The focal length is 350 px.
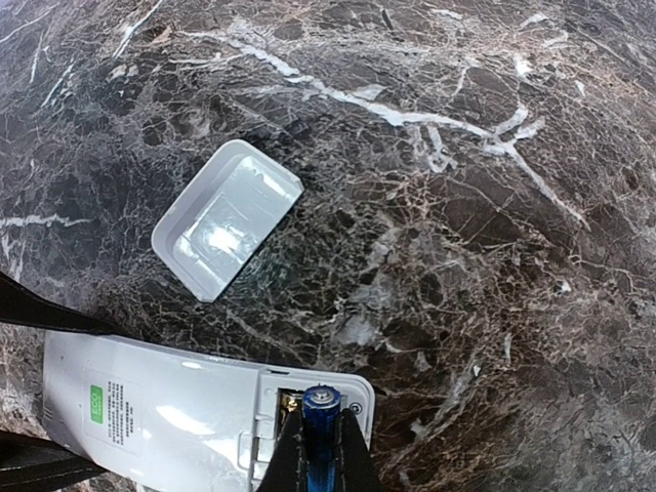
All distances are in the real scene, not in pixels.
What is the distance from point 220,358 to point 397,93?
124mm

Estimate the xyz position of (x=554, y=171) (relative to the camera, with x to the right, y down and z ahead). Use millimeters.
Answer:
(93, -30, 115)

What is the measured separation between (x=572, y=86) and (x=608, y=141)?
0.03m

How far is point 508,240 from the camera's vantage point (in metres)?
0.11

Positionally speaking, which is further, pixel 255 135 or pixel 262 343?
pixel 255 135

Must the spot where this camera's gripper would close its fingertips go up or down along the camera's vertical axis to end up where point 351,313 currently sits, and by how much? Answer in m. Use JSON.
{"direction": "up", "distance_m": 0.030}

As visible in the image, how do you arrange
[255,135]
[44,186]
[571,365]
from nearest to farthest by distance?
[571,365] → [255,135] → [44,186]

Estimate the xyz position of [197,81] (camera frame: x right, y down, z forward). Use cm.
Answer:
(-6.1, -8.4, 15.7)

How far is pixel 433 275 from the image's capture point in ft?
0.38

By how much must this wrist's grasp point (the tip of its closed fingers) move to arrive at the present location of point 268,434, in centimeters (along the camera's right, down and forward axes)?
(-1.6, 0.7, 0.5)

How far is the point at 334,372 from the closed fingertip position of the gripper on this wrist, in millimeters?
23

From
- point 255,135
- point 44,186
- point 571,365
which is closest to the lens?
point 571,365

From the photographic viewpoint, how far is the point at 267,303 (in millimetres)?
124

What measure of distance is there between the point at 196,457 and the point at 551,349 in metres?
0.13

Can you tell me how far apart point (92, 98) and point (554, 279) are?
25.6cm

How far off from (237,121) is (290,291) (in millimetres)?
79

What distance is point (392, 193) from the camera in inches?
4.92

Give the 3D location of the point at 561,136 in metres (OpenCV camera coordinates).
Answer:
(0.101, -0.046, 0.118)

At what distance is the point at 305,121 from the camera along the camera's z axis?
13.9 centimetres

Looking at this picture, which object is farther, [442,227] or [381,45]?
[381,45]

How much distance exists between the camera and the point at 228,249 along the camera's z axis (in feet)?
0.42

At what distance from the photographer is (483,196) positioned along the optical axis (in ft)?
0.39

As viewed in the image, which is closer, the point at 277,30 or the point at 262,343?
the point at 262,343

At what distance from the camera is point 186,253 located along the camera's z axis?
131 millimetres

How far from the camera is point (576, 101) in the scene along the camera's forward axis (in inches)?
4.71

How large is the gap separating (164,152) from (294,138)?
6.3 centimetres

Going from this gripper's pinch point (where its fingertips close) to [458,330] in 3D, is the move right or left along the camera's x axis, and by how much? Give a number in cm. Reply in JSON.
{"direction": "right", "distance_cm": 4.7}
